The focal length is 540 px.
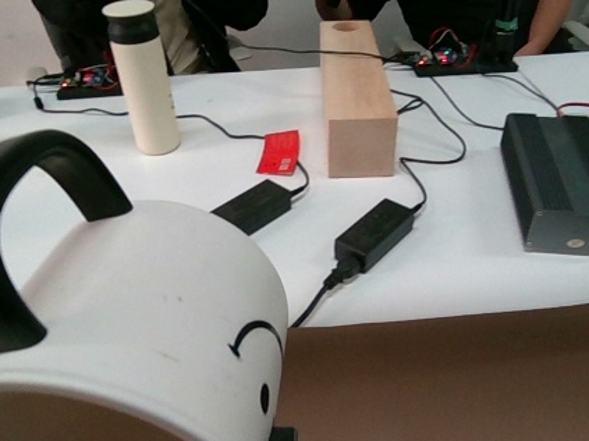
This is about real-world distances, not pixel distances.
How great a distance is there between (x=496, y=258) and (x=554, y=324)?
0.397 ft

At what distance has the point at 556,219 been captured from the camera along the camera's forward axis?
24.15 inches

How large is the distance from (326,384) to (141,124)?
1.689 ft

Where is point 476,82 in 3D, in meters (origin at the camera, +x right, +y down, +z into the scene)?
(0.342, -0.257, 1.026)

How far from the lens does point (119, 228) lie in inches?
6.35

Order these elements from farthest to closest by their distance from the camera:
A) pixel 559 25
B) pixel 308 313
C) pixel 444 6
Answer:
pixel 559 25 > pixel 444 6 > pixel 308 313

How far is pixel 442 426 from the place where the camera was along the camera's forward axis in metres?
0.450

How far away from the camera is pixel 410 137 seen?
868 millimetres

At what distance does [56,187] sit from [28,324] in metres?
0.727

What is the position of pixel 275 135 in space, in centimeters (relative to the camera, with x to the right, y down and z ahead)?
(-3.1, -13.4, 87.2)

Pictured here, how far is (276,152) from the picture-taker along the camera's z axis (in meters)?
0.832

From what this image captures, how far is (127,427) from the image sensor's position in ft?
0.607

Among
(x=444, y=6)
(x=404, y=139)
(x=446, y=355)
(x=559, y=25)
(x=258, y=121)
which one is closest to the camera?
(x=446, y=355)

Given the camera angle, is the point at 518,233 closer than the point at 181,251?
No

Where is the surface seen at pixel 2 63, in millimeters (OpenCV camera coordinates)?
(-1024, -549, 1921)

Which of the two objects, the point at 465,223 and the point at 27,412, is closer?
the point at 27,412

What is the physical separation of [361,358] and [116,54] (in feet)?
1.770

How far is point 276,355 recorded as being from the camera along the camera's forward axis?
0.525 ft

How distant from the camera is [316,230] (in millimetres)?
687

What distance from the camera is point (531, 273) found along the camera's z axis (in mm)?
614

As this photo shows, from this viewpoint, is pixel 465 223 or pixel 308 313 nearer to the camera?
pixel 308 313

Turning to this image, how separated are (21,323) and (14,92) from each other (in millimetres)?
1083

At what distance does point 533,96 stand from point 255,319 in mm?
964
